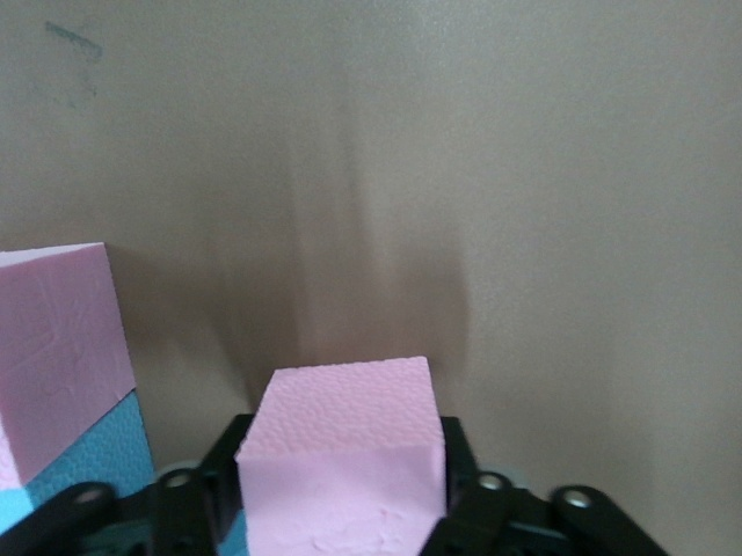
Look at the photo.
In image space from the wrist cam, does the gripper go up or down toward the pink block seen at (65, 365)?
up
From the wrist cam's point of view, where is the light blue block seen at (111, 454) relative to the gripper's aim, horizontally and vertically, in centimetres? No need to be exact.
9 left; 0 down
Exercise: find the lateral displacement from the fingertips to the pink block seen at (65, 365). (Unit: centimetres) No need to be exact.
9 left
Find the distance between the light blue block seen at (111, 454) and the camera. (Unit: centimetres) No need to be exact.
16
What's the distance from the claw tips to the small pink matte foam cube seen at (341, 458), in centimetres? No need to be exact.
4
